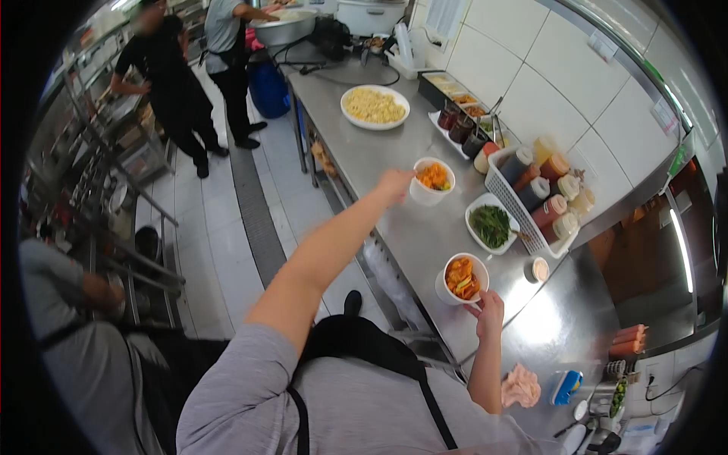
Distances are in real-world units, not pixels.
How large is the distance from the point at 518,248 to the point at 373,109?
24.31 inches

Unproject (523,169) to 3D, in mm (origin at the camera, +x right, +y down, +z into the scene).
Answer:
(409, -154, 541)

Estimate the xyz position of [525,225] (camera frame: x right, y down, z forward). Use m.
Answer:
(0.417, 0.001, 0.554)

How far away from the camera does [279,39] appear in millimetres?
974

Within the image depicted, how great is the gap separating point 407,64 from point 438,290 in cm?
88.9

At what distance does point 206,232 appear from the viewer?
4.377 feet

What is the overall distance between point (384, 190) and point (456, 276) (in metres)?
0.24

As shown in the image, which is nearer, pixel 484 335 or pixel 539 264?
pixel 484 335

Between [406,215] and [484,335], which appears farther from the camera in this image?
[406,215]

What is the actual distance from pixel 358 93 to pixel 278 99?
4.472ft

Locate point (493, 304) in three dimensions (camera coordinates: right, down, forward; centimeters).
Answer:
(23.2, 15.7, 39.8)

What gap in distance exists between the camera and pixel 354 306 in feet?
4.06

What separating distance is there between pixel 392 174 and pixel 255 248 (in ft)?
4.12

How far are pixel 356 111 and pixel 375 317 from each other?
3.601ft

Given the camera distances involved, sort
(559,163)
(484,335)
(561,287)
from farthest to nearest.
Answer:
(561,287)
(559,163)
(484,335)

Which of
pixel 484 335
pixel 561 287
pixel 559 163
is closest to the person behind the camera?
pixel 484 335

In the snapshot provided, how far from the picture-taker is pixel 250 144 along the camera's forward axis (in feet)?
5.62

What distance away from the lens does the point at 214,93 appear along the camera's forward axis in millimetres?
1165

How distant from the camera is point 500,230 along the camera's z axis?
0.57m

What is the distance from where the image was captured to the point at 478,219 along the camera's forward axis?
0.58 metres

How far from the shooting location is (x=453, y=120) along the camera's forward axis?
71.9cm

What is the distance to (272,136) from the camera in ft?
6.06

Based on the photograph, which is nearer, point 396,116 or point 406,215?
point 406,215
